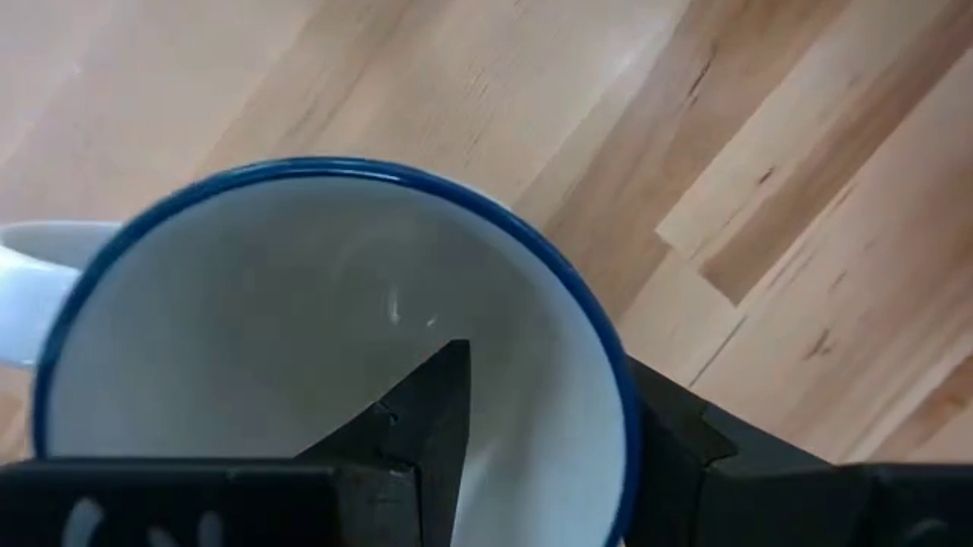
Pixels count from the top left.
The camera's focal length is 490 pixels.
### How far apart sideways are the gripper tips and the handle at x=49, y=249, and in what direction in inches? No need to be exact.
6 inches to the left, roughly.

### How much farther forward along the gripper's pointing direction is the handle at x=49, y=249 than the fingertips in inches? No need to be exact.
2 inches or so.

